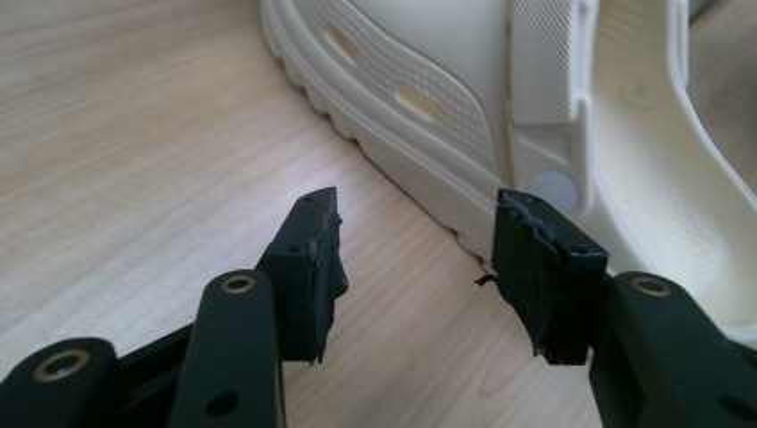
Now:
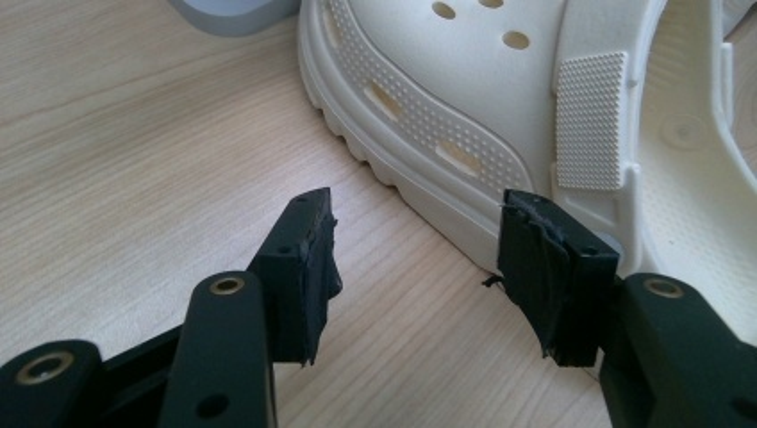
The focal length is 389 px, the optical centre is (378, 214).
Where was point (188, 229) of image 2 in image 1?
[134, 172]
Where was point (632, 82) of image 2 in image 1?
[585, 9]
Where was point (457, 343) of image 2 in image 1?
[415, 297]
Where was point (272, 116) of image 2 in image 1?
[230, 65]
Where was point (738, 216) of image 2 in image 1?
[690, 173]
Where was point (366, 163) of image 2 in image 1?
[327, 115]
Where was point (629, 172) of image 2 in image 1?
[580, 102]
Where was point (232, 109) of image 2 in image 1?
[188, 55]
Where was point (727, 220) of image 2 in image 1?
[681, 177]
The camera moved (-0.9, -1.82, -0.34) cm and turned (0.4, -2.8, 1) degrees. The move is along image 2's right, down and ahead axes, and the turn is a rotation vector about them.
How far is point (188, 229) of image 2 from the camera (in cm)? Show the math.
In image 1: (134, 172)
Lens distortion: small
With the camera's turn undone = (134, 172) rotated by (-0.4, 2.8, -1) degrees = (159, 180)
Parallax in y = 180 − 229 = -49 px
Pixels from centre = 180 − 214 = -34 px
Depth = (focal length × move down − pixels from centre × move ahead) ÷ parallax = (389 × (-1.82) − (-34) × (-0.34)) ÷ (-49) = (-707.98 − 11.56) ÷ (-49) = -719.54 ÷ (-49) = 14.7 cm
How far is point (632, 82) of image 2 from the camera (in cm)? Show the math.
In image 1: (585, 9)
Lens distortion: small
With the camera's turn undone = (585, 9) rotated by (-0.4, 2.8, -1) degrees = (606, 3)
Parallax in y = 3 − 82 = -79 px
Pixels from centre = 3 − 214 = -211 px
Depth = (focal length × move down − pixels from centre × move ahead) ÷ parallax = (389 × (-1.82) − (-211) × (-0.34)) ÷ (-79) = (-707.98 − 71.74) ÷ (-79) = -779.72 ÷ (-79) = 9.9 cm
